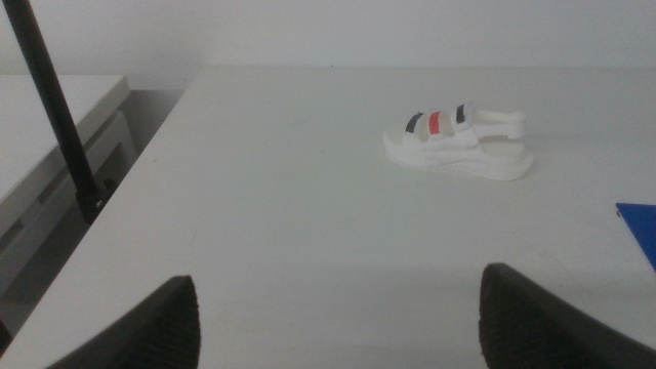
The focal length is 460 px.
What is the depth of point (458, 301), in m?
0.297
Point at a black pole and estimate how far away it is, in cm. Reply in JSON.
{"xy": [56, 113], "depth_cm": 41.4}
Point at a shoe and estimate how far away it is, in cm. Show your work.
Pixel: (458, 144)
Edges: (405, 129), (525, 148)
Apparent size = √((525 − 405)² + (148 − 129)²) = 121 px
Physical size ≈ 10.7 cm
Distance = focal length × physical size / apparent size = 460 × 10.7 / 121 = 40.7 cm
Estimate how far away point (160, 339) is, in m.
0.091
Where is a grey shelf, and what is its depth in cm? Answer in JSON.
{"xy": [51, 154], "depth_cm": 44.0}
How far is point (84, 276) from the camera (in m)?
0.322
